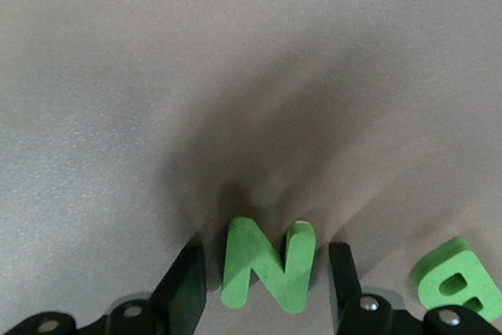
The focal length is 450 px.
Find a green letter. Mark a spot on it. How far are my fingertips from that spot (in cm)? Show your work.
Where the fingertips would meet: at (265, 265), depth ≈ 16.4 cm
Green letter: at (250, 251), depth ≈ 14.9 cm
Ahead = object depth − fingertip depth = 14.9 − 16.4 = -1.5 cm
Right of the fingertips ≈ -0.4 cm
Down from the fingertips ≈ -1.0 cm
Distance = √(ahead² + right² + down²) = √((-1.5)² + (-0.4)² + (-1.0)²) = 1.8 cm
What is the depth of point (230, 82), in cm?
14.1
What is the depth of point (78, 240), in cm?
15.3
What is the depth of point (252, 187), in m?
0.150
